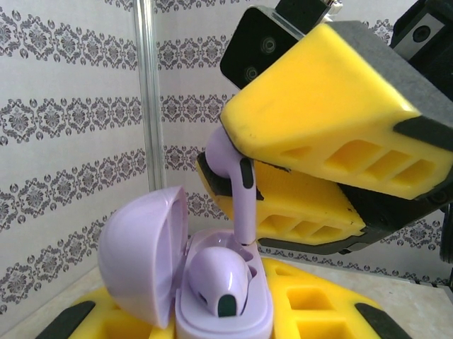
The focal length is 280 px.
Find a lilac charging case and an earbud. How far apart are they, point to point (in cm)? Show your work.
Lilac charging case: at (145, 254), depth ≈ 5.3 cm
Earbud: at (227, 162), depth ≈ 7.1 cm
Offset in the image plane ≈ 2.4 cm
Depth offset = 7.1 - 5.3 = 1.8 cm
Straight-line distance = √(offset in the image plane² + depth offset²) = √(2.4² + 1.8²) = 3.0 cm
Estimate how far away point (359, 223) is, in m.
0.099
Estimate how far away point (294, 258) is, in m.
0.712
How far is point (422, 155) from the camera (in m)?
0.069
